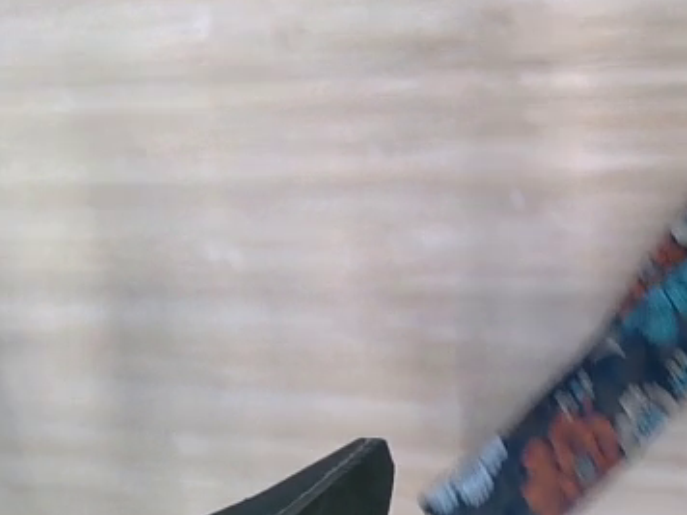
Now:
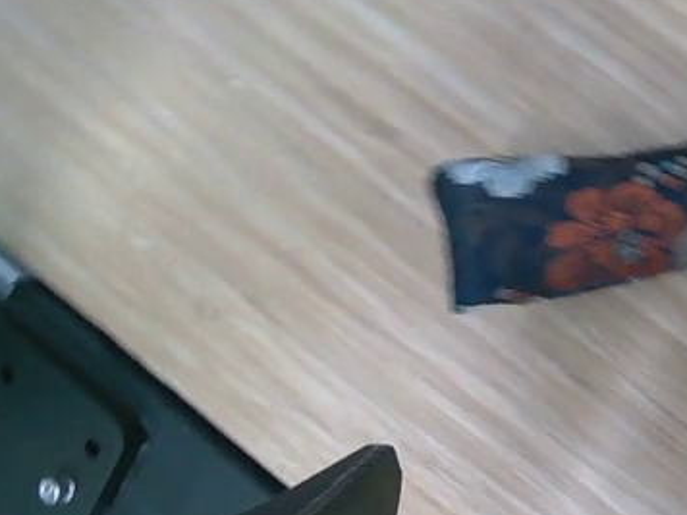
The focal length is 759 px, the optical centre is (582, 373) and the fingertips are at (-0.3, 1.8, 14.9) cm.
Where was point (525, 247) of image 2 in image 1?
out of view
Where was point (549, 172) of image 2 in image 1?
[496, 465]
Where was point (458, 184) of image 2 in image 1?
out of view
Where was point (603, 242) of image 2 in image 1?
[567, 477]
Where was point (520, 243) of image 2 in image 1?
out of view
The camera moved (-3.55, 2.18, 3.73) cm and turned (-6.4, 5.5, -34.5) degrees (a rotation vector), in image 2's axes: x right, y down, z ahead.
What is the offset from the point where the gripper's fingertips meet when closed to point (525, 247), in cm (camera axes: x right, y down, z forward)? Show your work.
In image 1: out of view, so can't triangulate
Depth by eye ≈ 17.1 cm
Right of the camera = (x - centre x) * depth / focal length = (525 - 582) * 17.1 / 759 = -1.3 cm
Down from the camera = (y - centre y) * depth / focal length = (247 - 373) * 17.1 / 759 = -2.8 cm
Offset = (right, down, depth) - fingertips = (-1.3, -2.8, 17.1) - (-0.3, 1.8, 14.9) = (-1.0, -4.6, 2.2) cm
Would closing now pinch that exact spot? no
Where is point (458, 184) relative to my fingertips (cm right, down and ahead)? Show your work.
In image 1: out of view, so can't triangulate
Depth by eye ≈ 16.8 cm
Right of the camera = (x - centre x) * depth / focal length = (458 - 582) * 16.8 / 759 = -2.7 cm
Down from the camera = (y - centre y) * depth / focal length = (184 - 373) * 16.8 / 759 = -4.2 cm
Offset = (right, down, depth) - fingertips = (-2.7, -4.2, 16.8) - (-0.3, 1.8, 14.9) = (-2.4, -6.0, 1.9) cm
Would closing now pinch that exact spot? no
